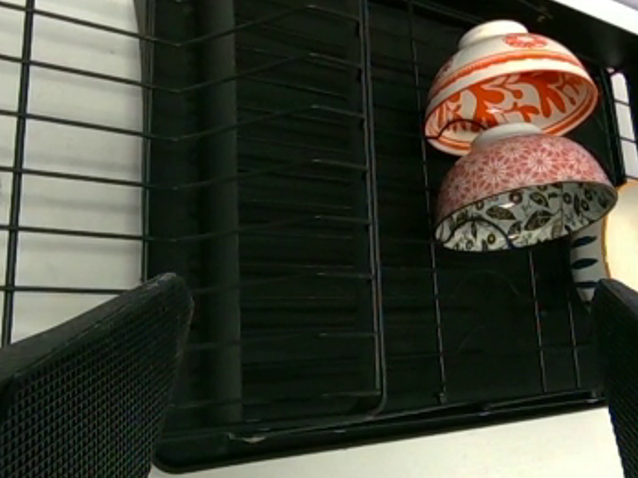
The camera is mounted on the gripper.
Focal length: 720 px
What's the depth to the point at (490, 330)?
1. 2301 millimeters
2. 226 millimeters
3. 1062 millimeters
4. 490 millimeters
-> 4
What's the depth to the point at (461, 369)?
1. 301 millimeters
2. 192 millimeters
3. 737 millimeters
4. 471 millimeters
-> 4
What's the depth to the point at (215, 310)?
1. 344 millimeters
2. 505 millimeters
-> 1
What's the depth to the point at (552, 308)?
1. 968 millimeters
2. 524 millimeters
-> 2
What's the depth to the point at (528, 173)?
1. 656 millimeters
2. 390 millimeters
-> 2
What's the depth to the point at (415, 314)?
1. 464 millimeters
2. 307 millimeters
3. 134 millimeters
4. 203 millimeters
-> 1
